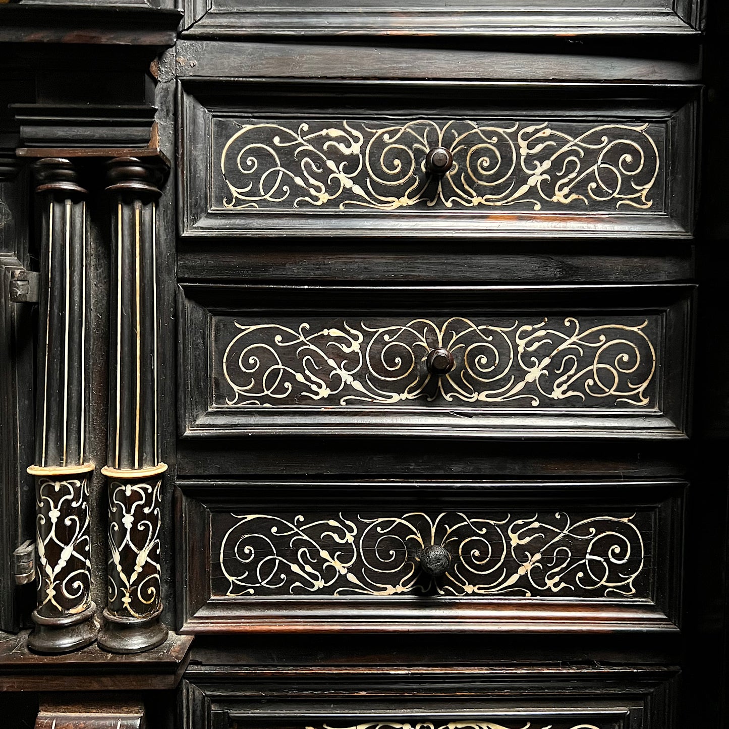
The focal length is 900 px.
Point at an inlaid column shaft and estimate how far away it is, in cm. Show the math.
Location: (132, 416)
Edge pixels: (132, 161), (132, 650)
Span in the image = 650 - 161 = 489 px
Real span ~ 28.7 cm
Depth = focal length * real span / span in the image = 900 * 28.7 / 489 = 52.8 cm
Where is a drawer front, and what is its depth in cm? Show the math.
Location: (439, 164)
Edge pixels: (187, 164), (690, 164)
Span in the image = 690 - 187 = 503 px
Real span ~ 30.8 cm
Depth = focal length * real span / span in the image = 900 * 30.8 / 503 = 55.1 cm
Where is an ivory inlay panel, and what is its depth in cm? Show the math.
Location: (407, 178)
Edge pixels: (217, 164), (662, 168)
Span in the image = sqrt((662 - 217)**2 + (168 - 164)**2) = 445 px
Real span ~ 27.3 cm
Depth = focal length * real span / span in the image = 900 * 27.3 / 445 = 55.2 cm
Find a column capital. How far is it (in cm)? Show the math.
Location: (136, 175)
Edge pixels: (106, 174), (166, 175)
Span in the image = sqrt((166 - 106)**2 + (175 - 174)**2) = 60 px
Real span ~ 3.5 cm
Depth = focal length * real span / span in the image = 900 * 3.5 / 60 = 52.5 cm
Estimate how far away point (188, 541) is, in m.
0.56
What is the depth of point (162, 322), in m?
0.55
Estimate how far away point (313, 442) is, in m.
0.56
